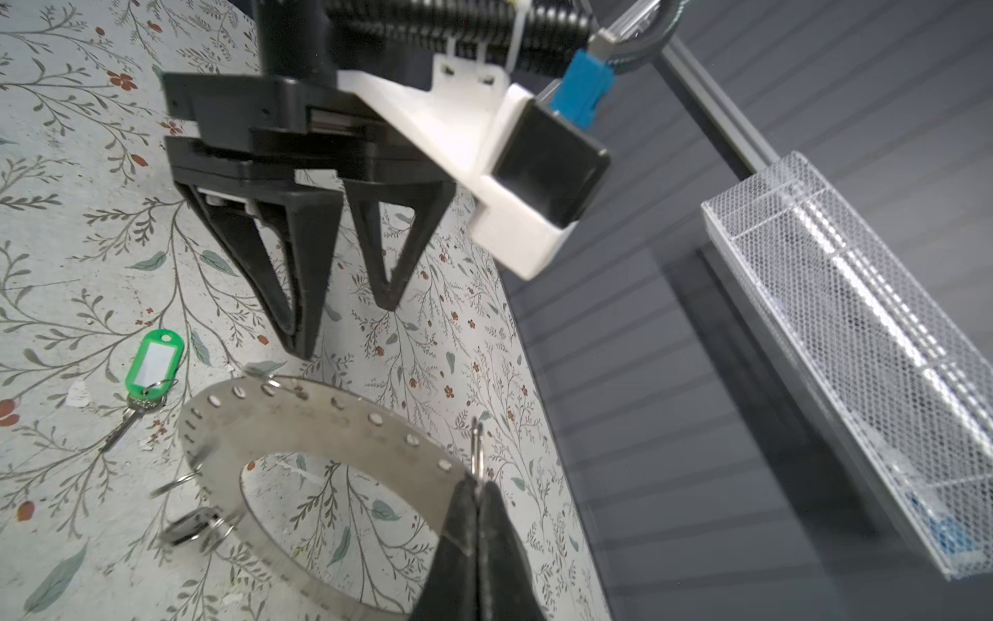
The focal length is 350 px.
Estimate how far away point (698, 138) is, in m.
0.588
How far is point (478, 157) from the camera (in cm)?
11.2
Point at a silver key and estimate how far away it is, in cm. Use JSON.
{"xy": [136, 408], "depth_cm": 21.9}
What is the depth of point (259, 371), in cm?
28.5
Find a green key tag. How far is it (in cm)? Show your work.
Location: (160, 350)
Edges: (141, 400), (171, 331)
Span in the image = sqrt((171 - 141)^2 + (400 - 331)^2) = 75 px
Physical span ≈ 4.8 cm
Depth = focal length * physical span / span in the image = 350 * 4.8 / 75 = 22.4 cm
